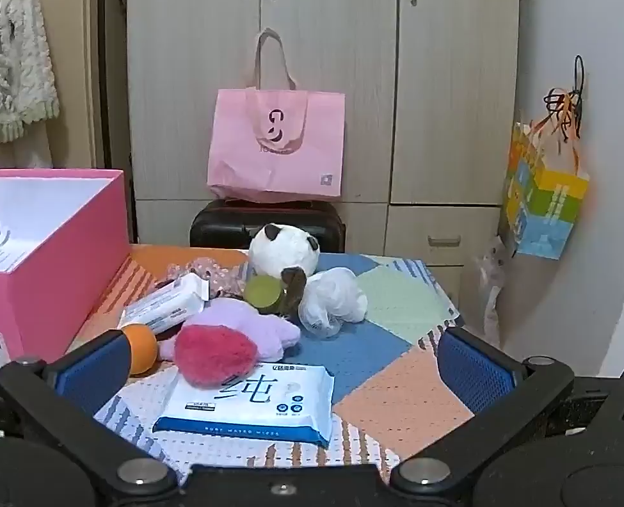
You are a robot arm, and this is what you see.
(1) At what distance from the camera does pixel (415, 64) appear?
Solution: 44.2 inches.
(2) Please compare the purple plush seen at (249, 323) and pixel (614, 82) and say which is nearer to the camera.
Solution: The purple plush seen at (249, 323).
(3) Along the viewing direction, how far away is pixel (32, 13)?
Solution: 39.3 inches.
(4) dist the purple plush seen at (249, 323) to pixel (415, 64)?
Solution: 37.7 inches.
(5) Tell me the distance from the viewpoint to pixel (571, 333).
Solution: 34.3 inches.
